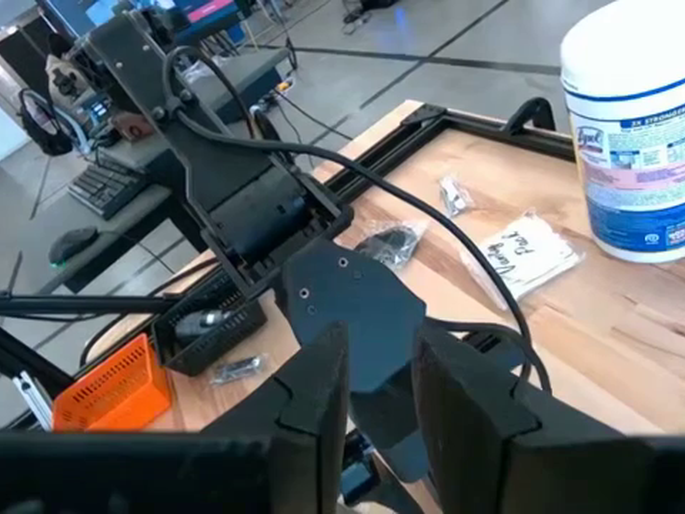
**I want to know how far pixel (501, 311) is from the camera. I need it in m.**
0.476 m or so.

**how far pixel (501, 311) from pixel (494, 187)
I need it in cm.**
Just about 21.2 cm.

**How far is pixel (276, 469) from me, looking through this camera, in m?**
0.037 m.

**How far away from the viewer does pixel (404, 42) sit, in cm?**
Around 370.0 cm.

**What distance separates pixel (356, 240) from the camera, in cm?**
Its depth is about 67.8 cm.

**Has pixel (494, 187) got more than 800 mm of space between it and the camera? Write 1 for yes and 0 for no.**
0

